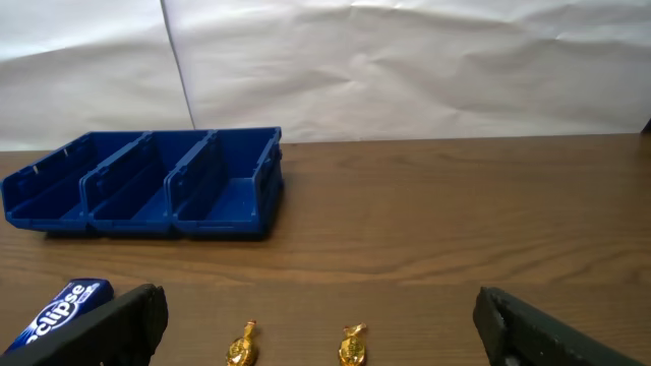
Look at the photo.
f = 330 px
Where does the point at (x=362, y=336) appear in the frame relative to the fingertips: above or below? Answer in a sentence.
In the frame, the point at (x=362, y=336) is below the fingertips.

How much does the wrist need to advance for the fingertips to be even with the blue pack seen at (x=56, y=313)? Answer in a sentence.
The approach-axis offset between the TCP and the blue pack seen at (x=56, y=313) is 11.4 centimetres.

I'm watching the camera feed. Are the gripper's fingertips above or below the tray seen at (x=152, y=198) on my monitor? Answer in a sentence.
In the image, the gripper's fingertips are below the tray seen at (x=152, y=198).

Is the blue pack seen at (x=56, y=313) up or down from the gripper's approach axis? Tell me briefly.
It's down in the gripper's frame.

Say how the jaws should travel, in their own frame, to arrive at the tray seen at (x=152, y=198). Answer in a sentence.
Move the gripper 24.9 centimetres left, 16.4 centimetres down and 32.7 centimetres forward.

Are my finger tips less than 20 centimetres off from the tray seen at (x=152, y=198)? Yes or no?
No.

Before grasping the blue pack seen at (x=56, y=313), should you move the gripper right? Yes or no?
No.

